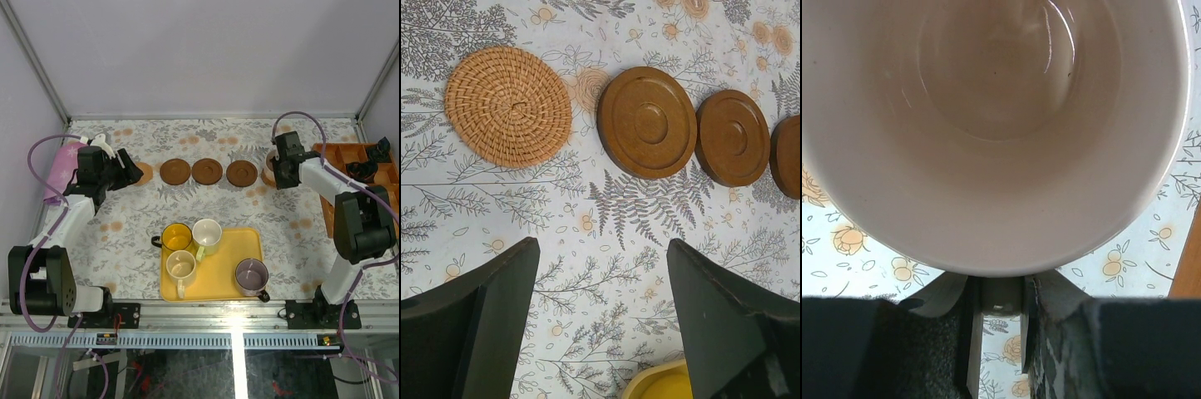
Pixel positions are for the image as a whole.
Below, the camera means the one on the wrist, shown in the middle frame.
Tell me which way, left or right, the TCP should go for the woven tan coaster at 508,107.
Left.
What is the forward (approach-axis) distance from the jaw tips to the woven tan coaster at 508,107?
Around 14.5cm.
